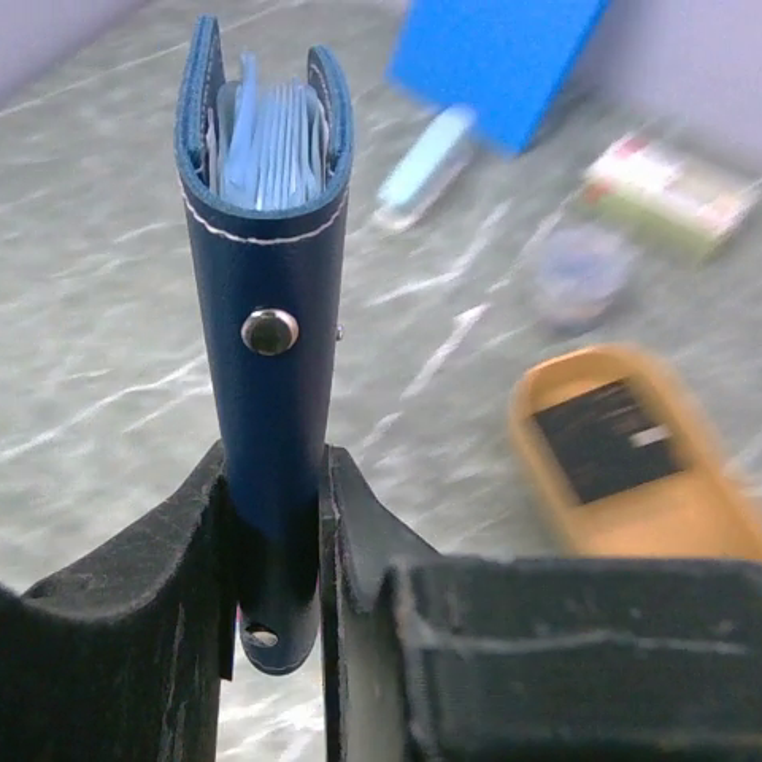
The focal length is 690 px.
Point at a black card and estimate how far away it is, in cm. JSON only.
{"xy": [605, 437], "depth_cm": 43.4}
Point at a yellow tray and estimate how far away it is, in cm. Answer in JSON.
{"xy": [643, 496], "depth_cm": 42.4}
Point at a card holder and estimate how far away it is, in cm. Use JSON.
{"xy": [259, 134], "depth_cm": 8.8}
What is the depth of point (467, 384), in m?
0.49
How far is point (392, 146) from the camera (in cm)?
61.4
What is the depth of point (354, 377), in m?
0.50
